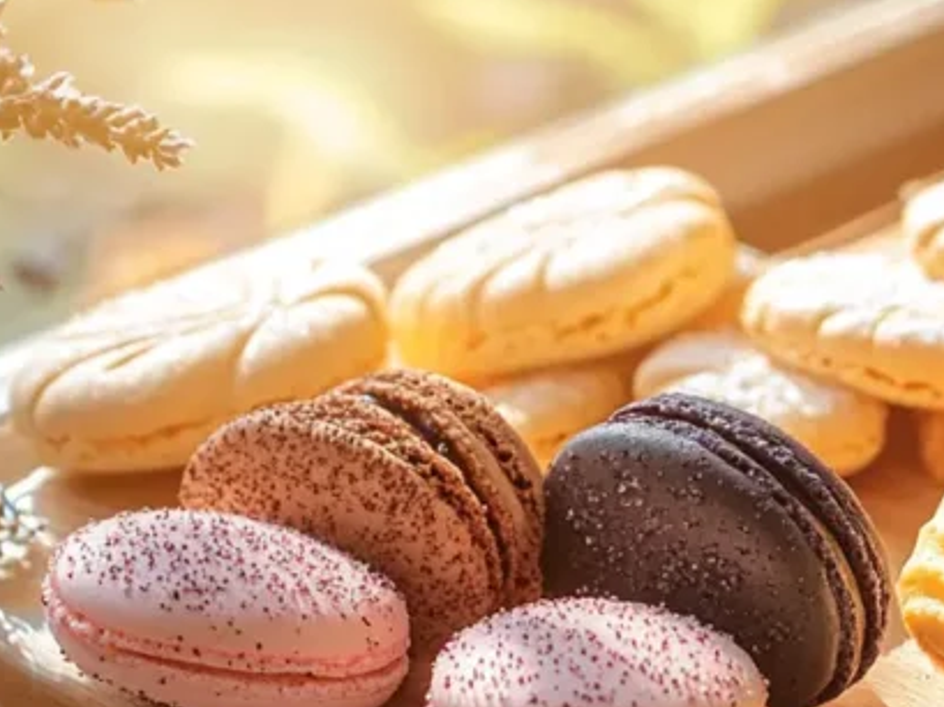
From the lens, the brown macaron @ (395, 488) is about 49.6 cm away.
The distance of the pink macaron @ (227, 615) from the brown macaron @ (395, 488) is about 2.7 cm.
The straight-line distance between the spot at pixel (578, 1) and the spot at pixel (79, 597) is 25.8 cm.
From where the picture was taken, the pink macaron @ (227, 615) is about 48.1 cm away.
The camera is separated from the spot at pixel (820, 363) by 54.3 cm.
The camera depth at the spot at pixel (578, 1) is 72.3 cm.
